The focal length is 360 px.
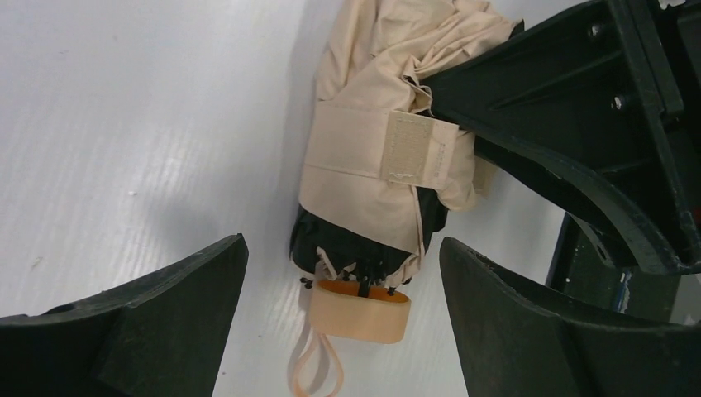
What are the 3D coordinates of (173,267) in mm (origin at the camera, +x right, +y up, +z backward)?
(-53, -19, -104)

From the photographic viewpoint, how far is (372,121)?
153 mm

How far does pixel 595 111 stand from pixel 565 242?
168 millimetres

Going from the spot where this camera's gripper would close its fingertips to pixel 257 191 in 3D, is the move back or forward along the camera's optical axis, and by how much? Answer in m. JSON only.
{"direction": "forward", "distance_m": 0.041}

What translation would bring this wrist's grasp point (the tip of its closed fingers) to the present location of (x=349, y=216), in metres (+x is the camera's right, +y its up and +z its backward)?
(0.002, 0.010, -0.012)

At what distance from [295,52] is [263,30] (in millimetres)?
19

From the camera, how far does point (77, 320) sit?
0.06 meters

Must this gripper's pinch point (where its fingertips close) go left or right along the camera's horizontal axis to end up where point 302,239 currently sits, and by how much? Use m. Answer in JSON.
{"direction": "left", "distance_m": 0.022}

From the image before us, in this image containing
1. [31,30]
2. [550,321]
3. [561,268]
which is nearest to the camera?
[550,321]

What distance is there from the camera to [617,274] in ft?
0.96

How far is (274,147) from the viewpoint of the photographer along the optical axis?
0.19m

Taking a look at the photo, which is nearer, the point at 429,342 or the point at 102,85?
the point at 102,85

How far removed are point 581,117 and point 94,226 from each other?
0.21 m

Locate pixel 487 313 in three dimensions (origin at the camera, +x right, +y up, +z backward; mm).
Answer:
(36, -30, -98)

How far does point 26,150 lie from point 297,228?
4.85 inches

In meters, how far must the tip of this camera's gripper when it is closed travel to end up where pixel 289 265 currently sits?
0.06

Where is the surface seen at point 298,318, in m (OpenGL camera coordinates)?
(-0.032, -0.065, -0.202)

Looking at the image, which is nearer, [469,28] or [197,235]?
[469,28]

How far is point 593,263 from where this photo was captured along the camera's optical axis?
0.28 m

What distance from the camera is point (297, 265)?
7.22 inches

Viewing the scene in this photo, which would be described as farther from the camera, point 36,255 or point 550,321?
point 36,255

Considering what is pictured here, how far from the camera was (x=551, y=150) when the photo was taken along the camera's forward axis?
0.14 m

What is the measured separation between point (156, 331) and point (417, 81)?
0.13m

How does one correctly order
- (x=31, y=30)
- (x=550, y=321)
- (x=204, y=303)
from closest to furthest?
(x=550, y=321) → (x=204, y=303) → (x=31, y=30)

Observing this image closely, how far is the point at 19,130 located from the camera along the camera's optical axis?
6.05 inches

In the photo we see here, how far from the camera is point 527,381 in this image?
7.6 centimetres

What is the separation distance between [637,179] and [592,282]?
19.9 centimetres
